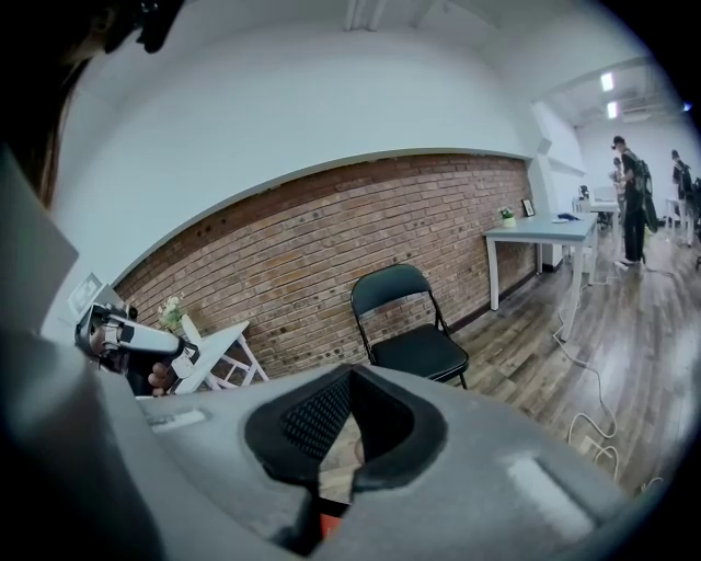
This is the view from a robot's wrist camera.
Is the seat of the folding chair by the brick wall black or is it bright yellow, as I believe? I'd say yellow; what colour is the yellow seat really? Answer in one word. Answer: Black
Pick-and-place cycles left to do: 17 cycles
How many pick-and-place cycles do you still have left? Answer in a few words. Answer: 17 cycles
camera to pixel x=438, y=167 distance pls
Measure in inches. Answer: 39.9
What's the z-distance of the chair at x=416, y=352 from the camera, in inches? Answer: 29.6
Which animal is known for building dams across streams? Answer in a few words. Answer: The beaver
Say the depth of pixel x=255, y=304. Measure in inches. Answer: 36.9
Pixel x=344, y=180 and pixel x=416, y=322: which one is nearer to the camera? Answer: pixel x=344, y=180
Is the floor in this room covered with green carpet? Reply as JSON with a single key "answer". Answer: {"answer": "no"}
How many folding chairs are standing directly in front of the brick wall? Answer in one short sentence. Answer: There is one folding chair in front of the brick wall.
